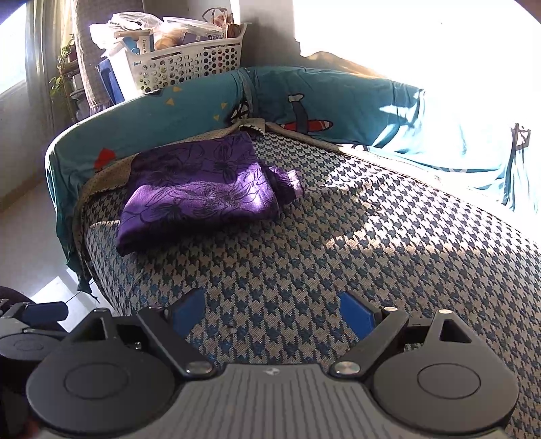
- sensor-to-point at x=88, y=327 distance: 3 in
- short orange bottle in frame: false
- the point at x=263, y=309 z distance from camera: 11 in
